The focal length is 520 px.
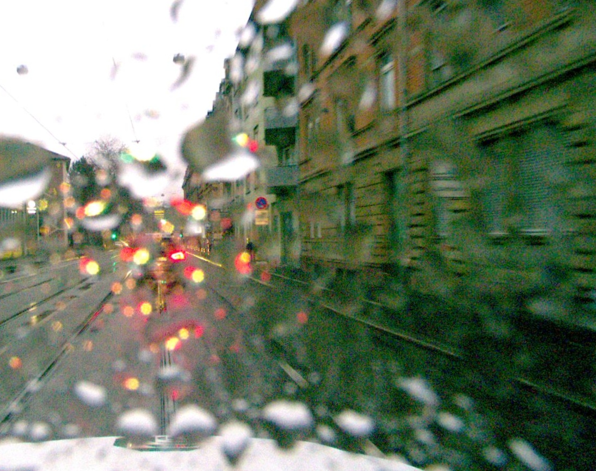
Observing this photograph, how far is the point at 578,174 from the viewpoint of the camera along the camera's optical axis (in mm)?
9833

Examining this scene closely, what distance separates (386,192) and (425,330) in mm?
2402

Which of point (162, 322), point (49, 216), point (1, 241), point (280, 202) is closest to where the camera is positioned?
point (162, 322)

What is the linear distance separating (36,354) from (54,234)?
72.6 meters

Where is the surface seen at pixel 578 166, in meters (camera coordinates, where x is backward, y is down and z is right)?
(-9.83, -1.08, 4.15)

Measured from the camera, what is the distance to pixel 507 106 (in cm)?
1149

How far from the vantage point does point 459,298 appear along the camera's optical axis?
13019 millimetres

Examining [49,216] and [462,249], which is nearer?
[462,249]

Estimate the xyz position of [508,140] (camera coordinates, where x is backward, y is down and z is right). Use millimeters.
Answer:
(-11597, -1811, 3767)

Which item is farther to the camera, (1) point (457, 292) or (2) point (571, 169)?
(1) point (457, 292)

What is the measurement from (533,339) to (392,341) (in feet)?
6.03

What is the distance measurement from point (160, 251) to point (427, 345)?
10.2 metres

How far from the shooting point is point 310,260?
24.4 metres

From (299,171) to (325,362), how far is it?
19255mm

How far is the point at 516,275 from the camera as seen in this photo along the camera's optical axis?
1149 cm

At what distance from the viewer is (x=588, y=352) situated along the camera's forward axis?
25.4 ft

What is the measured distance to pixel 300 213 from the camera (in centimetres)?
2543

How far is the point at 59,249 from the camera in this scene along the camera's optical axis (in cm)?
6935

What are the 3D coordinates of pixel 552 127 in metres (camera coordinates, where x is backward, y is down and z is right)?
(-10.82, -1.86, 4.19)

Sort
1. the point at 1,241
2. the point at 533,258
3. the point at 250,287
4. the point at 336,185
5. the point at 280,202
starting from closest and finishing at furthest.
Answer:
the point at 533,258 < the point at 336,185 < the point at 250,287 < the point at 280,202 < the point at 1,241

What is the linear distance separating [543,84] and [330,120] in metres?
11.2

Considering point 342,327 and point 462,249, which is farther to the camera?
point 462,249

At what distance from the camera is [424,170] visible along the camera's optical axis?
32.6 ft
